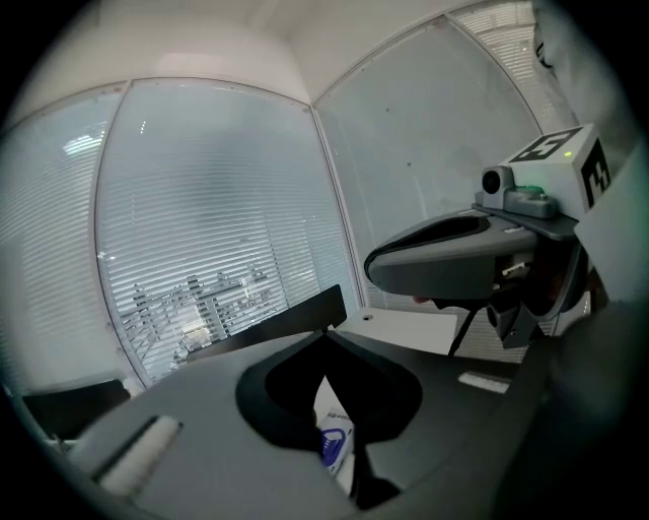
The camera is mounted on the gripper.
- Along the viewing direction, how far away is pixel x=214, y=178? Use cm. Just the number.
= 49.7
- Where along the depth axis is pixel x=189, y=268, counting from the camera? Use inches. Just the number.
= 17.0
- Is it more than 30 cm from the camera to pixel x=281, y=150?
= yes
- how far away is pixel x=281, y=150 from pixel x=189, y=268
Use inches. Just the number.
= 28.2
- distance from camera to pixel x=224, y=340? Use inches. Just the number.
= 18.2
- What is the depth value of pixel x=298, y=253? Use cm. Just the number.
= 74.3
